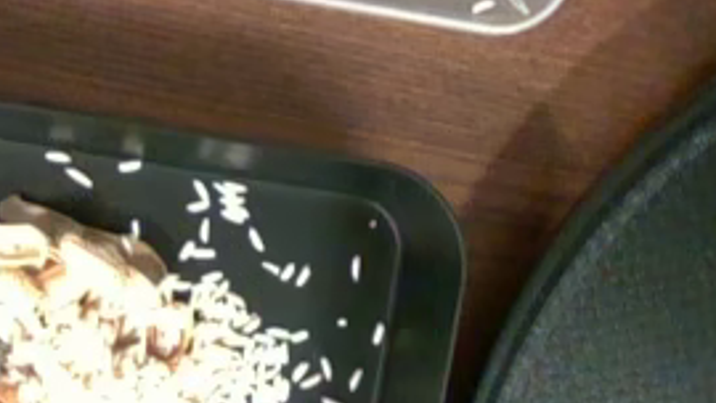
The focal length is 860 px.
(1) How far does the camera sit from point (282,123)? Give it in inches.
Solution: 9.9 inches.
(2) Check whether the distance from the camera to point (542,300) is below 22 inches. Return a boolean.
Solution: True
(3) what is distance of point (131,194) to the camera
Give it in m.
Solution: 0.245 metres.
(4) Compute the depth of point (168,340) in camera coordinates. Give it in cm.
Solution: 24.1 centimetres.
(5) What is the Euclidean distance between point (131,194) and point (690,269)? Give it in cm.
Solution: 16.8 centimetres.
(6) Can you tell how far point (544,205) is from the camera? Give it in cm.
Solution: 26.0 centimetres.
